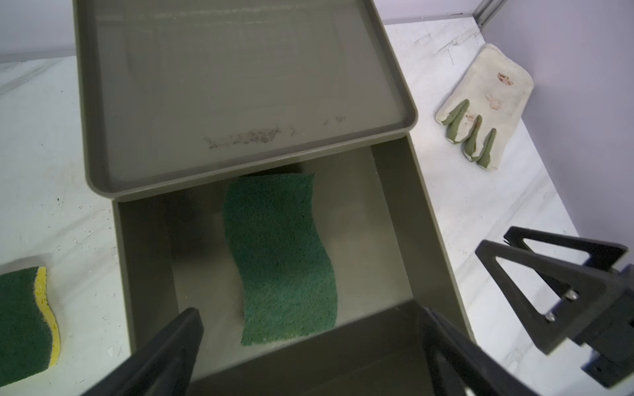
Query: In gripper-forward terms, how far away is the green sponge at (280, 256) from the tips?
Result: about 0.064 meters
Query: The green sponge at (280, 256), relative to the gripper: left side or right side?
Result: left
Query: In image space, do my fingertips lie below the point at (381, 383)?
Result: no
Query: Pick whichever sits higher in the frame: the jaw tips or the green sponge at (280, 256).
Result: the green sponge at (280, 256)
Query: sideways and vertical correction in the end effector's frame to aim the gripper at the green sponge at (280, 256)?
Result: left by 0.023 meters / down by 0.023 meters
